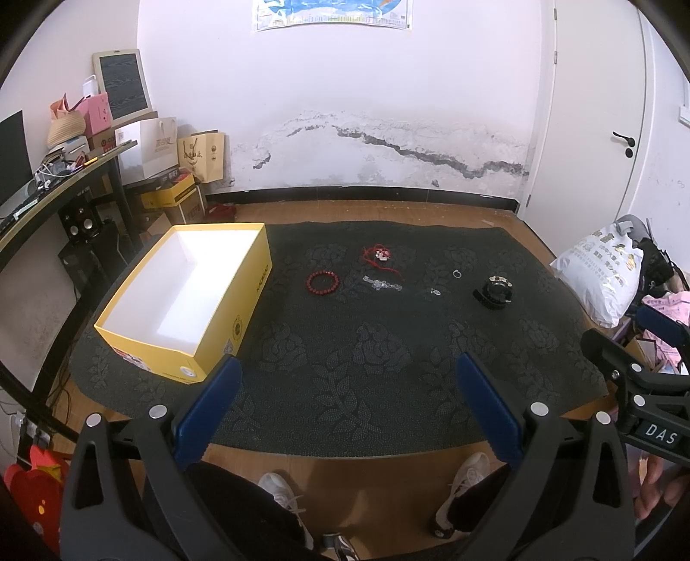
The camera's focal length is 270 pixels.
Between the spot at pixel column 124, row 273 and the spot at pixel column 308, row 153, which is nearer the lens?
A) the spot at pixel column 124, row 273 B) the spot at pixel column 308, row 153
Answer: A
Between the spot at pixel column 427, row 457 and the spot at pixel column 201, row 203, which is nearer the lens?
A) the spot at pixel column 201, row 203 B) the spot at pixel column 427, row 457
Answer: B
Between the spot at pixel column 523, row 139 and the spot at pixel column 256, row 441, which is nearer the lens?
A) the spot at pixel column 523, row 139 B) the spot at pixel column 256, row 441
Answer: B
Find the distance between the spot at pixel column 282, row 165 and the camera.
A) 0.73 m B) 1.10 m C) 1.67 m
Answer: C
